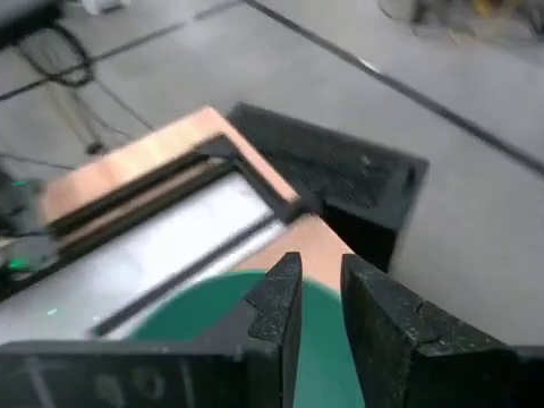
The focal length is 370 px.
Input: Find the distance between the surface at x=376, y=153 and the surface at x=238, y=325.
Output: about 957 mm
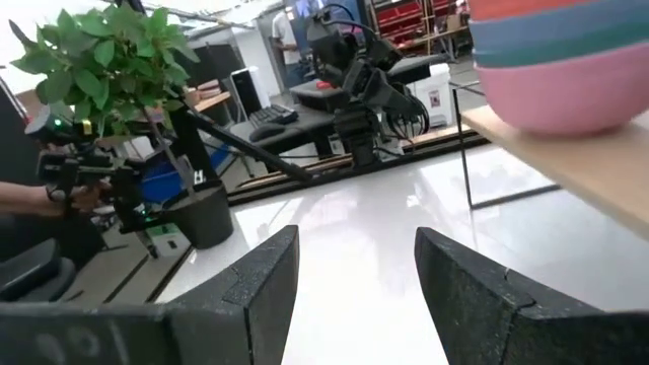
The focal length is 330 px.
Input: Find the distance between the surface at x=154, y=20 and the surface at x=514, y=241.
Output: about 618 mm
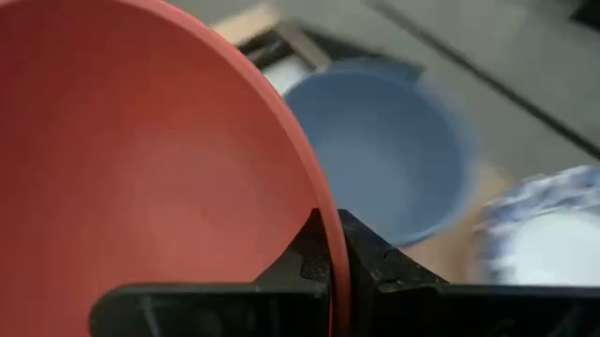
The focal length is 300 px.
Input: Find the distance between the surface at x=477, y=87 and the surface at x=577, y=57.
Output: about 735 mm
